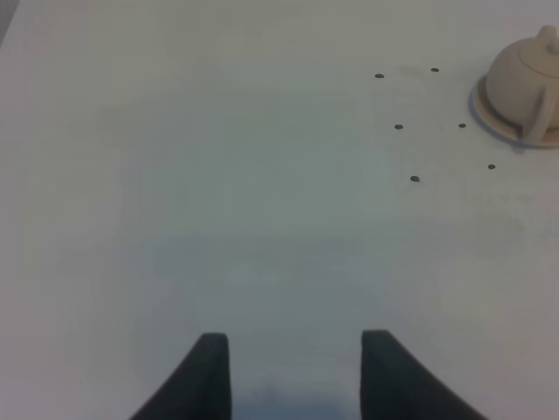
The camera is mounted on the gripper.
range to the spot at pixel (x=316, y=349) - 37.6 cm
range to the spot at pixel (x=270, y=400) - 35.8 cm
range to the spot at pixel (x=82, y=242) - 43.4 cm
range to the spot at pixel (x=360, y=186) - 45.7 cm
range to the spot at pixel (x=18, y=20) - 61.5 cm
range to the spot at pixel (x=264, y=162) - 47.7 cm
